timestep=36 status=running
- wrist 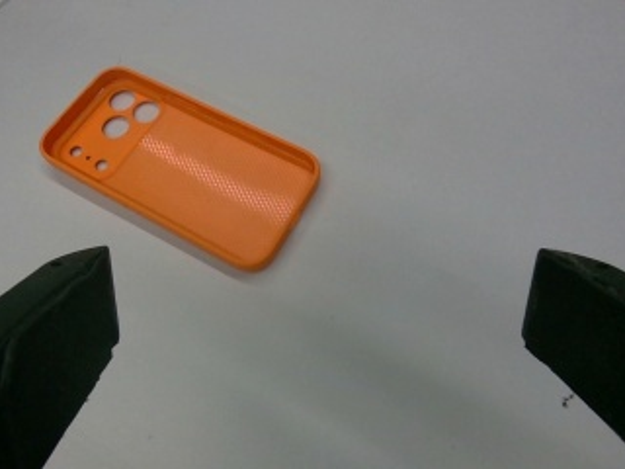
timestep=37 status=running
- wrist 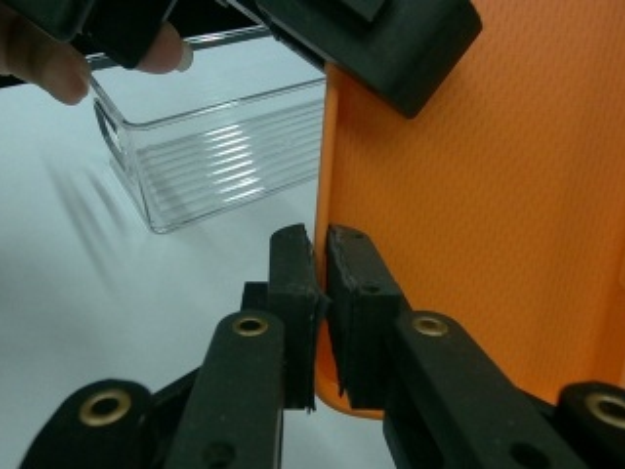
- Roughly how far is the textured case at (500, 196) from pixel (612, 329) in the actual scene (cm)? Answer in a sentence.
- The 3D distance between the textured case at (500, 196) and pixel (612, 329) comes to 5 centimetres.
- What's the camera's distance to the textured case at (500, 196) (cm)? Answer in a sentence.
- The distance from the camera to the textured case at (500, 196) is 11 centimetres.
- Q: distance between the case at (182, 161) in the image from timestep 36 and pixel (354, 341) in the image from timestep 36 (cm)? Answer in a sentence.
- The real-world distance between the case at (182, 161) in the image from timestep 36 and pixel (354, 341) in the image from timestep 36 is approximately 14 centimetres.
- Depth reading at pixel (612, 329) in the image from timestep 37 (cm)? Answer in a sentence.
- Pixel (612, 329) in the image from timestep 37 sits 12 centimetres from the camera.
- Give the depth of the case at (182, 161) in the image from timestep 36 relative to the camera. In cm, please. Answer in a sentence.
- The depth of the case at (182, 161) in the image from timestep 36 is 24 centimetres.
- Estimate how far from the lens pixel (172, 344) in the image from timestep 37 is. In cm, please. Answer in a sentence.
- By my estimate, pixel (172, 344) in the image from timestep 37 is 20 centimetres from the camera.
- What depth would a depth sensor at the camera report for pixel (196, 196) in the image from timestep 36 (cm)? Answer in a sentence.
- The z-distance from the camera to pixel (196, 196) in the image from timestep 36 is 23 centimetres.
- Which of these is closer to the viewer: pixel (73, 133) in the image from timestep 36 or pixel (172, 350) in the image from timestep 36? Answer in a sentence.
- Between pixel (73, 133) in the image from timestep 36 and pixel (172, 350) in the image from timestep 36, the one closer to the camera is pixel (172, 350) in the image from timestep 36.
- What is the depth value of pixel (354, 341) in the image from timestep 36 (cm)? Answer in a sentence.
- Seen from the camera, pixel (354, 341) in the image from timestep 36 lies at a depth of 20 centimetres.
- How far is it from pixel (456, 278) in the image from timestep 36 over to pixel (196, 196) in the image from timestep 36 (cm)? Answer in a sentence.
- Taking depth into account, pixel (456, 278) in the image from timestep 36 and pixel (196, 196) in the image from timestep 36 are 14 centimetres apart.
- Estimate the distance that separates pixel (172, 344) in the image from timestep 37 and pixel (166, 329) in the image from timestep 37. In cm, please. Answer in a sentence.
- Measured point to point, pixel (172, 344) in the image from timestep 37 and pixel (166, 329) in the image from timestep 37 are 1 centimetre apart.
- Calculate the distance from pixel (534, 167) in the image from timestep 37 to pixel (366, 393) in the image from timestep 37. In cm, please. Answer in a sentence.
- The real-world distance between pixel (534, 167) in the image from timestep 37 and pixel (366, 393) in the image from timestep 37 is approximately 7 centimetres.
